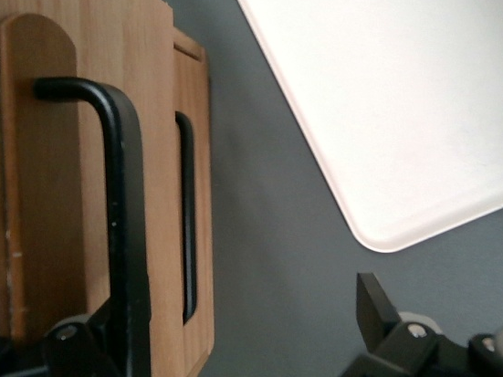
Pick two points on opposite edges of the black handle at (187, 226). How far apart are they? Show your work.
Physical size ~ 15.9 cm
Edges: (184, 114), (191, 314)
Size in the image = sqrt((191 - 184)**2 + (314 - 114)**2) = 200 px
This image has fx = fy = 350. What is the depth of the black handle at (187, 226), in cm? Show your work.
Distance from the camera = focal length * physical size / size in the image = 350 * 15.9 / 200 = 27.8 cm
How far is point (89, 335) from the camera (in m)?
0.10
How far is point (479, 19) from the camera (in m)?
0.34
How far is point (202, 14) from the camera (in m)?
0.39
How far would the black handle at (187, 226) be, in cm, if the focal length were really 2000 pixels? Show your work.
Distance from the camera = focal length * physical size / size in the image = 2000 * 15.9 / 200 = 159.0 cm
